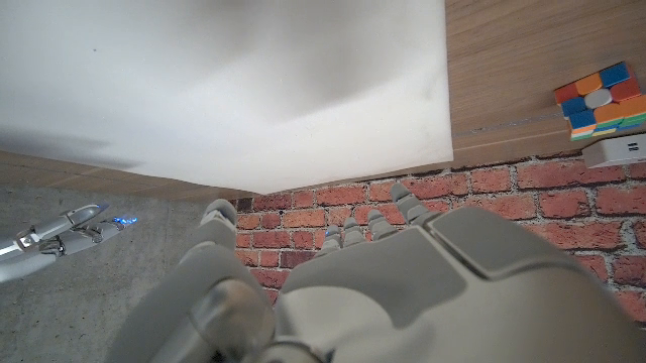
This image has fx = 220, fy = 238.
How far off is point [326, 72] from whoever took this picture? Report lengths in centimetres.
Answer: 21.5 cm
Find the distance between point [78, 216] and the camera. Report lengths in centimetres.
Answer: 34.3 cm
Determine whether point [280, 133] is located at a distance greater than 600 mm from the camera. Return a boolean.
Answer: False
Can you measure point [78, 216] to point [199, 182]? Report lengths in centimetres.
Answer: 27.8 cm
